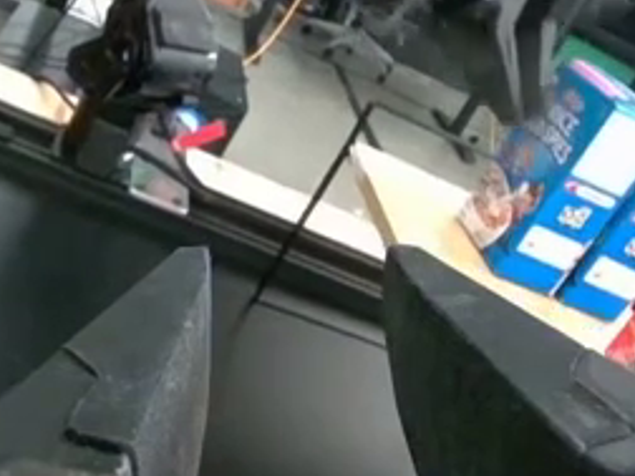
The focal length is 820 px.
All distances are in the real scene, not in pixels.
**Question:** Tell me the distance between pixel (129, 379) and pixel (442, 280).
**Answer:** approx. 4.0 centimetres

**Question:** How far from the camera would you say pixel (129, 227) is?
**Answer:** approx. 62.7 centimetres

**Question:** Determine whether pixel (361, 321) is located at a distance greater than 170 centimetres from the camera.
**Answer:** no

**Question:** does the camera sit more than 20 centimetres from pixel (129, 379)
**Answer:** no

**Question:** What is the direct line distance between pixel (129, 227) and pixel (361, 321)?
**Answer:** approx. 20.7 centimetres

